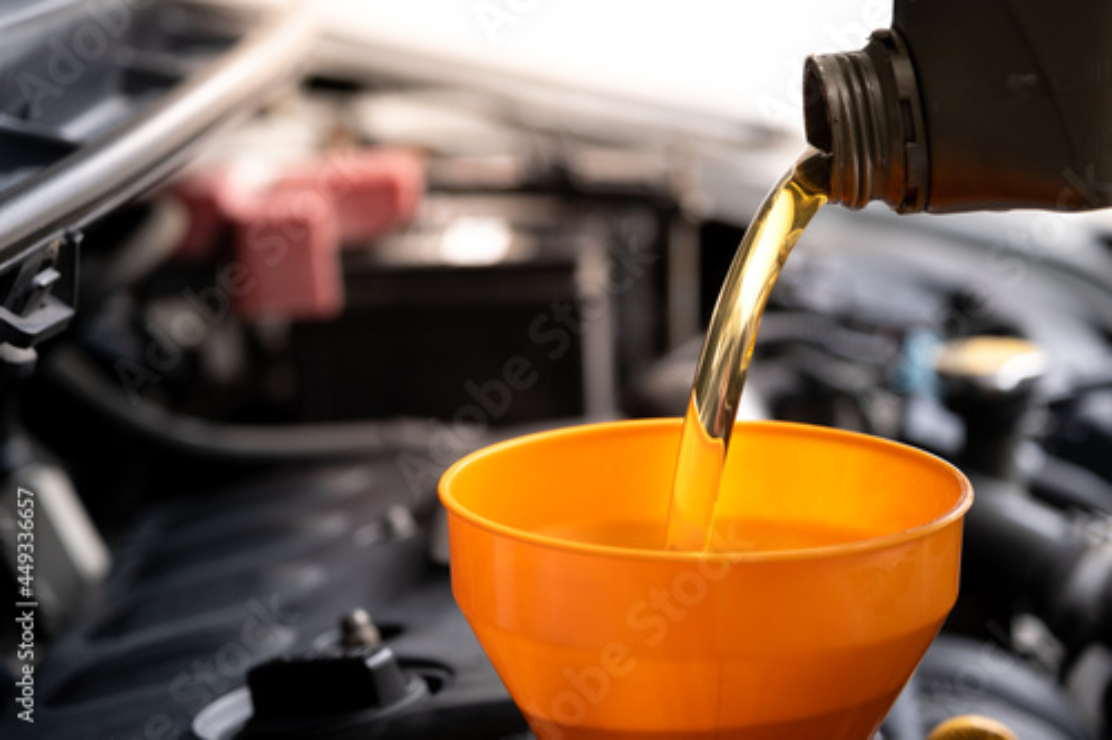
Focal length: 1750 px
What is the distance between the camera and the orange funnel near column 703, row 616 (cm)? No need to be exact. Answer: Its depth is about 42 cm.
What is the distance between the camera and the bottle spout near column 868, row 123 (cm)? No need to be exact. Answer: Its depth is about 47 cm.
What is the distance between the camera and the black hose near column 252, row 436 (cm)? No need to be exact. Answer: Its depth is about 104 cm.
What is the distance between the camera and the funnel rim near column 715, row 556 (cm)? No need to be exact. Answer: Its depth is about 41 cm.
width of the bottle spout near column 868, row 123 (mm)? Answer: My estimate is 43 mm.
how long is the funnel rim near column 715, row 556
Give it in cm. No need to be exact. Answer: around 13 cm
